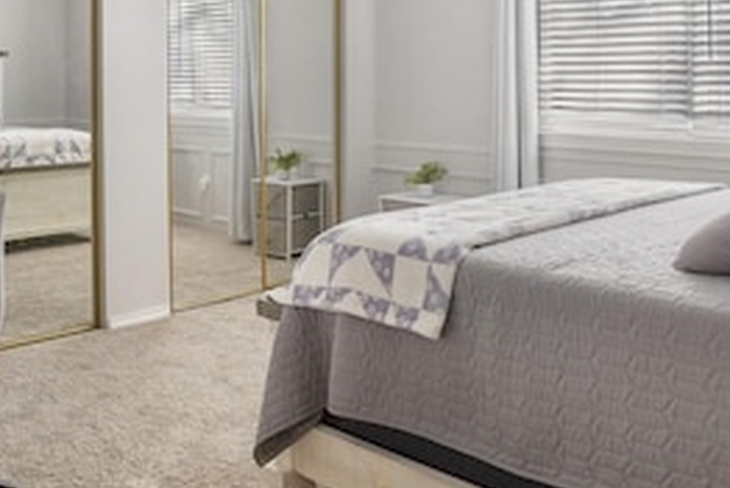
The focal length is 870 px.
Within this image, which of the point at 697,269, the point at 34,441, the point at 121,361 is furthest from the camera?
the point at 121,361

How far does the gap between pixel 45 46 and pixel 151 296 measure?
4.48 feet

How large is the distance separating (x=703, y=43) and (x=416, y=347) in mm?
2704

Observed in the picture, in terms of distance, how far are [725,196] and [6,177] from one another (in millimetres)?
3132

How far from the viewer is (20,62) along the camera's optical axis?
4055mm

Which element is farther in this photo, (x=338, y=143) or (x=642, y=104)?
(x=338, y=143)

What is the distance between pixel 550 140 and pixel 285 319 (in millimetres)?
2712

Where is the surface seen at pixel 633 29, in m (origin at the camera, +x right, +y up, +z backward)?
(1.37, 1.09, -4.23)

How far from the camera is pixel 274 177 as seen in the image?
504 centimetres

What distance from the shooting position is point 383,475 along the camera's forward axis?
222 centimetres

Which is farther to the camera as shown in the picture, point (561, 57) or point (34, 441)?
point (561, 57)

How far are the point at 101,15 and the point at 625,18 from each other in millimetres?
2620

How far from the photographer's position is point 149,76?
4436 millimetres

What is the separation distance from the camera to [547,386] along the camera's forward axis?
1.84m

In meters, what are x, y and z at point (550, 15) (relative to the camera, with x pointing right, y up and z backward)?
(1.02, 1.25, -4.57)

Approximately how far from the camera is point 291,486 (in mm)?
2451

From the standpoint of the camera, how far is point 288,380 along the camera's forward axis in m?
2.36

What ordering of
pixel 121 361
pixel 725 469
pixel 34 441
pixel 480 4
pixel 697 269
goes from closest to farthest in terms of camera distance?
pixel 725 469, pixel 697 269, pixel 34 441, pixel 121 361, pixel 480 4

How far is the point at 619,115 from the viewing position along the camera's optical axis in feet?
14.4

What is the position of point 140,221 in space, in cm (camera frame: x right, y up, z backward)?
(-114, 13, -452)

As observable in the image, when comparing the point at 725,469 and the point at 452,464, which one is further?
the point at 452,464

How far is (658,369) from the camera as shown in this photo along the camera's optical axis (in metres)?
1.67

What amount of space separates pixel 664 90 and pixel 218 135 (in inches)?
93.8
